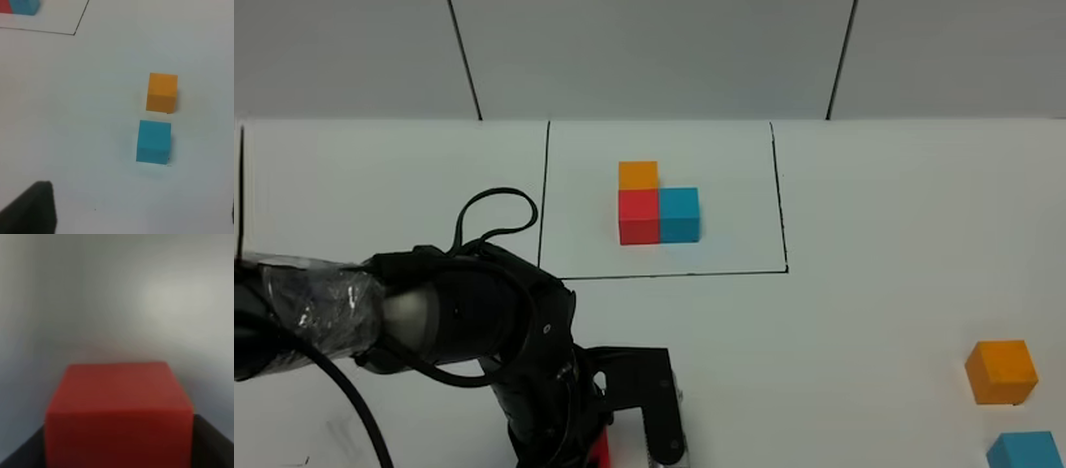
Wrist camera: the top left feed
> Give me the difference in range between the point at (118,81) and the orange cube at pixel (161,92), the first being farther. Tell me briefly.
Looks like 6.8 centimetres.
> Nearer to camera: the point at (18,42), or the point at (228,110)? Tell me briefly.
The point at (228,110), I think.
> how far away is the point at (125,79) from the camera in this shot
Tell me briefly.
About 48.2 centimetres from the camera.
